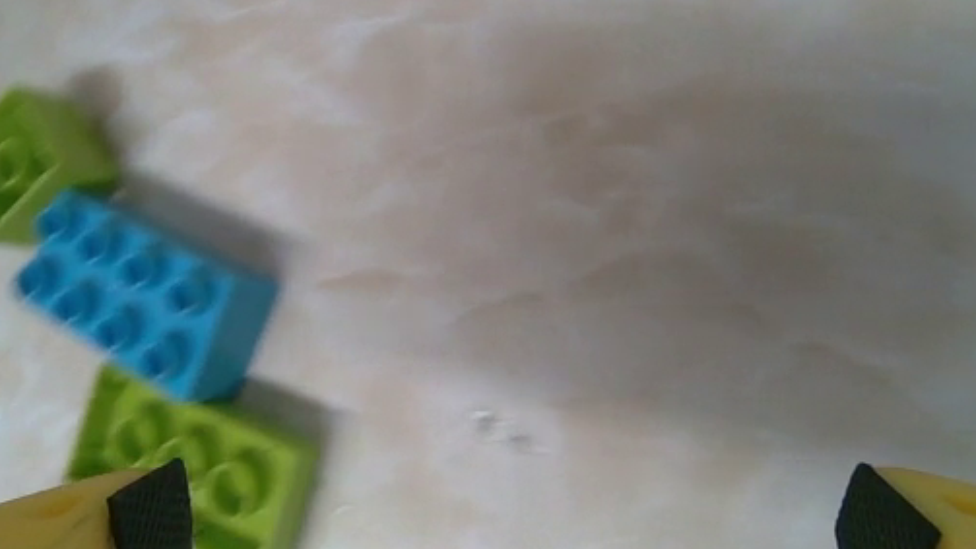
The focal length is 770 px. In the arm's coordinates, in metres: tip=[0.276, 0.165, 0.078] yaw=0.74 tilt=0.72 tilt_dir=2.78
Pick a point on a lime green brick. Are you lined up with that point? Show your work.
Lime green brick: at (249, 468)
Where the gripper would land if lowered vertically: (634, 448)
Error right in the image ≈ -0.088 m
Error up in the image ≈ -0.006 m
Image right, in the arm's axes = (cos(yaw), sin(yaw)) = (cos(0.74), sin(0.74)) = (0.738, 0.674)
Image up, in the arm's axes = (-sin(yaw), cos(yaw)) = (-0.674, 0.738)
Move = error right × image right + error up × image up = -0.088 × (0.738, 0.674) + (-0.006) × (-0.674, 0.738) = (-0.061, -0.064) m
Goal = tip + move = (0.276, 0.165) + (-0.061, -0.064) = (0.215, 0.101) m
Distance to move = √((-0.061)² + (-0.064)²) = 0.088 m
Lined up (within 0.02 m)? 0.088 ≥ 0.02, so no
